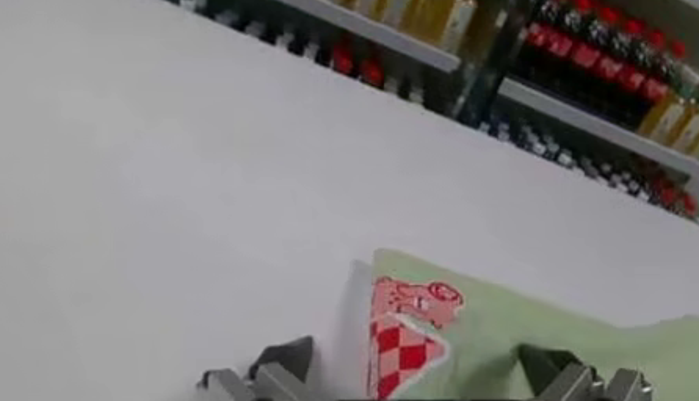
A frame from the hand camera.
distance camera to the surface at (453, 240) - 0.364 metres
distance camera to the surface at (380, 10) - 1.226 metres
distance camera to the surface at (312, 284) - 0.270 metres
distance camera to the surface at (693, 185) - 1.638 metres
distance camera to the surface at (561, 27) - 1.225 metres
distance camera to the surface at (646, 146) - 1.307 metres
